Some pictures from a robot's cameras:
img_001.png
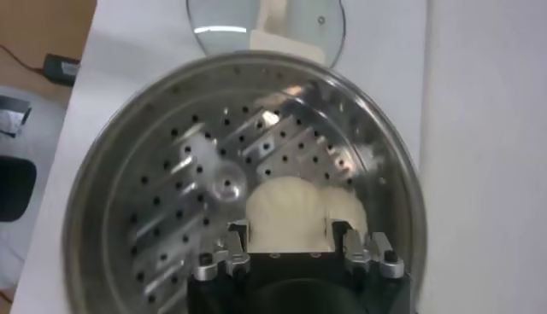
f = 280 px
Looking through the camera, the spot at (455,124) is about 48.9cm away.
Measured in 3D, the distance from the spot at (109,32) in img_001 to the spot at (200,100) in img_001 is 26.0cm.
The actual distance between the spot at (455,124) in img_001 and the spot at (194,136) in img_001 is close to 44.4cm.
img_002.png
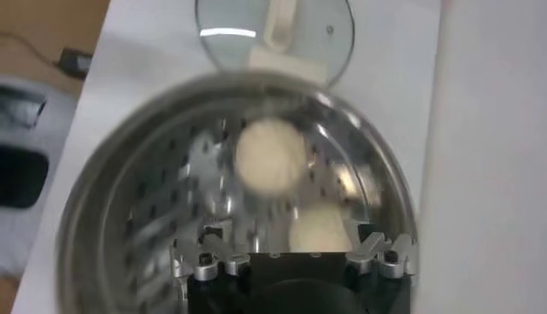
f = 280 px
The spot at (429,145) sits 50.7cm from the camera.
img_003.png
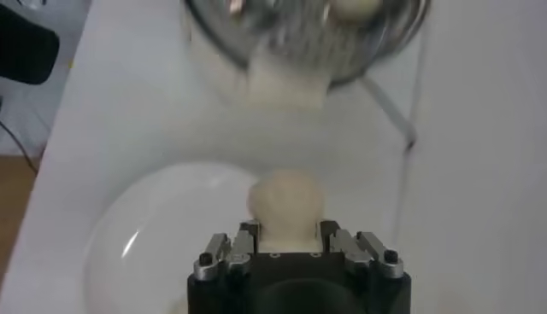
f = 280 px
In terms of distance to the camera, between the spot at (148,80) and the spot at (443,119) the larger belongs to the spot at (443,119).
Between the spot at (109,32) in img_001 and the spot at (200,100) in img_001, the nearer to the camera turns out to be the spot at (200,100) in img_001.
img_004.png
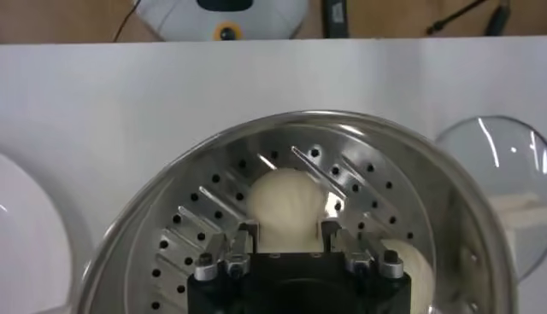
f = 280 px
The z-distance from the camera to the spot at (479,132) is 44.1cm.
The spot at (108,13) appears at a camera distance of 100.5cm.
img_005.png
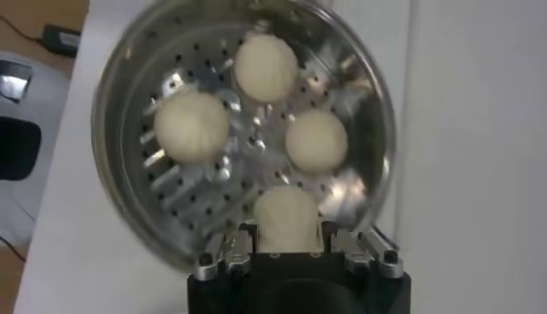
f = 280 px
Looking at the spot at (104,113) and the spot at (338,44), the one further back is the spot at (338,44).
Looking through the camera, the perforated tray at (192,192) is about 30.9cm away.
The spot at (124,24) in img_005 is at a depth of 45.4cm.
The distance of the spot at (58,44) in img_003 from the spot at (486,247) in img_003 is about 111.3cm.
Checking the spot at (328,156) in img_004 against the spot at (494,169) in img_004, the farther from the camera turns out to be the spot at (494,169) in img_004.
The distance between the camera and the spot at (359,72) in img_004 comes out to 40.5cm.
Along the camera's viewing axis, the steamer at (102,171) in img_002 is 21.8cm out.
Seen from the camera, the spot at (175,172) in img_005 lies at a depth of 30.6cm.
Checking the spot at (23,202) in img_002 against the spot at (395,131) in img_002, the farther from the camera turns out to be the spot at (23,202) in img_002.
